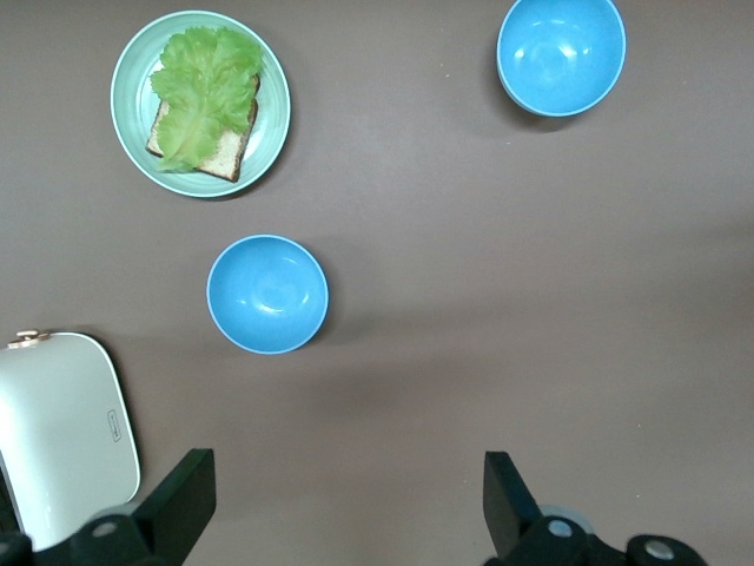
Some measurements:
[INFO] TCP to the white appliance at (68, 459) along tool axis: 11.3 in
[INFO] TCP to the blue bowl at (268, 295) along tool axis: 15.2 in
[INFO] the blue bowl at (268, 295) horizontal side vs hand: Left
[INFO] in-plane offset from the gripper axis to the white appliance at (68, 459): 12.2 in left; 5.4 in down
